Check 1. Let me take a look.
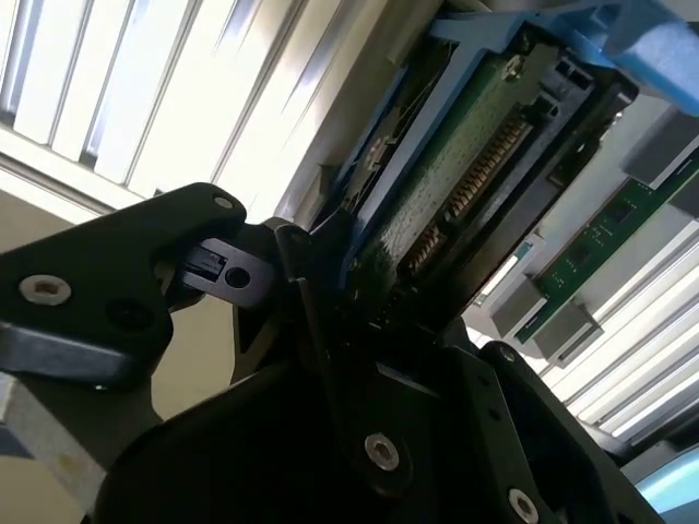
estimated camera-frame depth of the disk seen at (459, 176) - 9.9 centimeters.
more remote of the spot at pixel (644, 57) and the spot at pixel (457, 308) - The spot at pixel (457, 308).
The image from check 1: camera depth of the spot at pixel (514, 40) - 9.8 centimeters.
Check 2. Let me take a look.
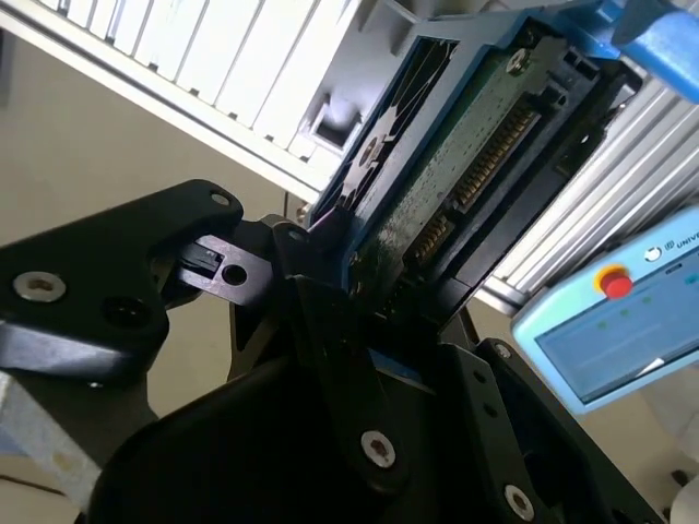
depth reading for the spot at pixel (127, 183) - 132.6 centimeters.
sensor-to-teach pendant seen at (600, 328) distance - 51.3 centimeters.
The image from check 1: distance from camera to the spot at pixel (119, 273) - 7.6 centimeters.
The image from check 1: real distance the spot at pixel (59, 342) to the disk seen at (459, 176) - 8.3 centimeters.
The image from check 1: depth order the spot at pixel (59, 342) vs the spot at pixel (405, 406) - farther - The spot at pixel (405, 406).
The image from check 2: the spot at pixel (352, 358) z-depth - 8.3 centimeters.
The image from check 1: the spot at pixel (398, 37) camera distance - 19.0 centimeters.
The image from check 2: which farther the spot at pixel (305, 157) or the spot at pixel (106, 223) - The spot at pixel (305, 157).
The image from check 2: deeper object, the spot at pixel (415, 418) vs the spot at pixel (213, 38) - The spot at pixel (213, 38).
